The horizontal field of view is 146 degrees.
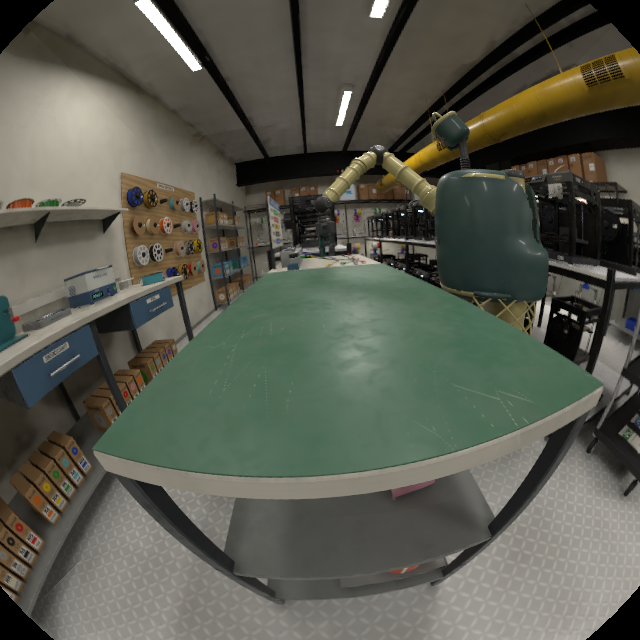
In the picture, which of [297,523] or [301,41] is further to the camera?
[301,41]

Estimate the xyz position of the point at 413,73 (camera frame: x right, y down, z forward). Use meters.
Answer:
(1.134, -2.989, 1.828)

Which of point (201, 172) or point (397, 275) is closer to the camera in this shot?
point (397, 275)

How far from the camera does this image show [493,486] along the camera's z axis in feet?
2.436

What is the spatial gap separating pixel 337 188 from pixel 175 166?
112.34 inches

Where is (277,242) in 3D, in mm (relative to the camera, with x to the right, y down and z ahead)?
(-236, -430, 1334)

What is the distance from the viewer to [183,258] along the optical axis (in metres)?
2.896

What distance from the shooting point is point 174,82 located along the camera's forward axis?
153.6 cm

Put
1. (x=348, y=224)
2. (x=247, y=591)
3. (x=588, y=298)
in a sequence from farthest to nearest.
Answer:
1. (x=348, y=224)
2. (x=588, y=298)
3. (x=247, y=591)

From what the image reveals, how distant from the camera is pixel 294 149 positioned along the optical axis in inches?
186.17

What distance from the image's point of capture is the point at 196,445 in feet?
0.560

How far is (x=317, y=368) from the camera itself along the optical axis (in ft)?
0.927

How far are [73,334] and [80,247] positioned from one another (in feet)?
3.584

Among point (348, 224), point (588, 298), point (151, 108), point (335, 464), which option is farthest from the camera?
point (348, 224)

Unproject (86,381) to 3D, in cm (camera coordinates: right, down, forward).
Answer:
(-169.7, 44.7, 122.2)

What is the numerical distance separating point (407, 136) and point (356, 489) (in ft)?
17.899

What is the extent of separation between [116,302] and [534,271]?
184.2 cm

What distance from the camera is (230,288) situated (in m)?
4.065

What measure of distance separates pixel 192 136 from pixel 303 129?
1.877 m

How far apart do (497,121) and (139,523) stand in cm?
355.2

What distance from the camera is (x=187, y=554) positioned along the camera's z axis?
565 mm

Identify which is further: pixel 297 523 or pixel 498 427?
pixel 297 523

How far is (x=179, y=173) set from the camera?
8.673ft
